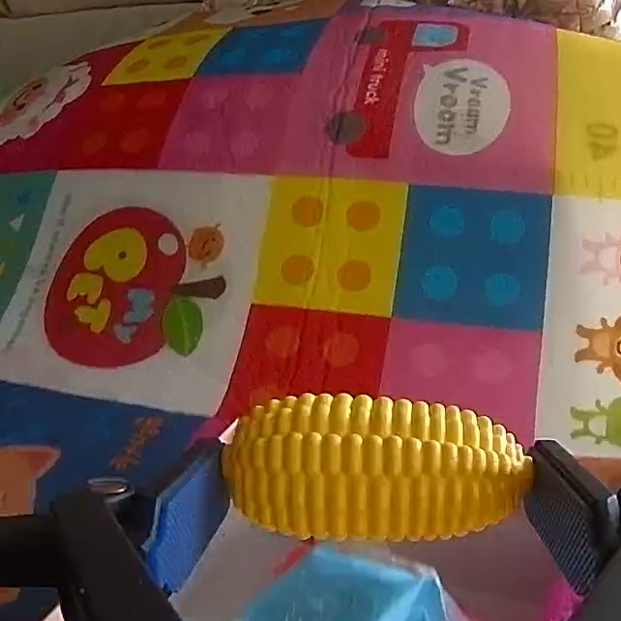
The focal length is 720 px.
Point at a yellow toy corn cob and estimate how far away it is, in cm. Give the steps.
Pixel: (374, 463)
Endpoints: (221, 464), (532, 471)
Span in the image = sqrt((532 - 221)^2 + (471 - 464)^2) = 311 px
Real span ≈ 5.4 cm
Distance = focal length * real span / span in the image = 720 * 5.4 / 311 = 12.5 cm
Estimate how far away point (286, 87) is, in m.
0.561
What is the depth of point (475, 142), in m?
0.513
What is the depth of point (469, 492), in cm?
11.8
